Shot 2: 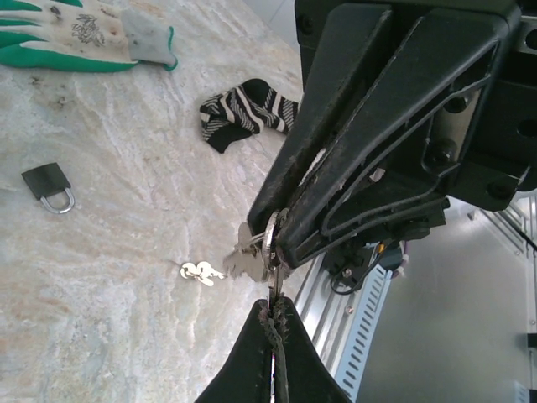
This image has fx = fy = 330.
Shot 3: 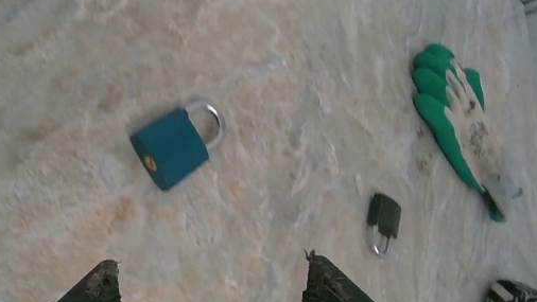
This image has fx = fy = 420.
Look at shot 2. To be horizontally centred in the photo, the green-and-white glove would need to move right.
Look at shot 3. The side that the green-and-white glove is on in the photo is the right.
